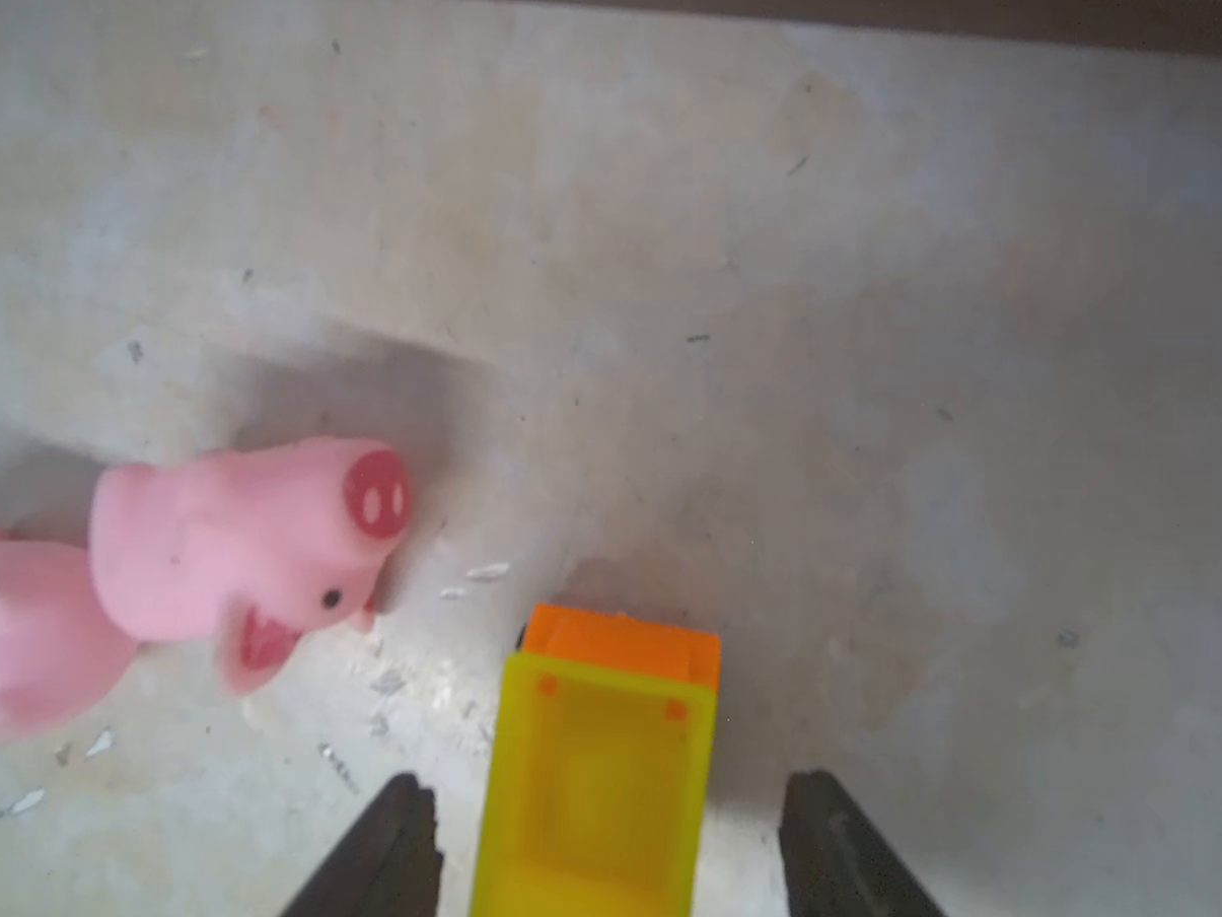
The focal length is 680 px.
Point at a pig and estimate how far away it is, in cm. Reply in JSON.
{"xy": [238, 545], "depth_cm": 8.9}
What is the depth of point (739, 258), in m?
0.10
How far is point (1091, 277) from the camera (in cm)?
9.6
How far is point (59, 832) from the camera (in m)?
0.13
